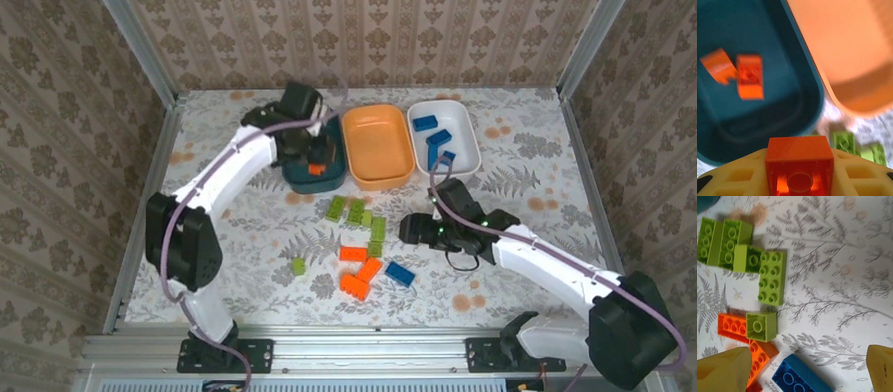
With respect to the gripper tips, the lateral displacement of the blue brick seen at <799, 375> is 8 mm to the left.
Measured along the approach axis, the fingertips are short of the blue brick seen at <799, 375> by 47 mm.
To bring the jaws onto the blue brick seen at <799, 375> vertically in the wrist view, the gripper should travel 79 mm down.
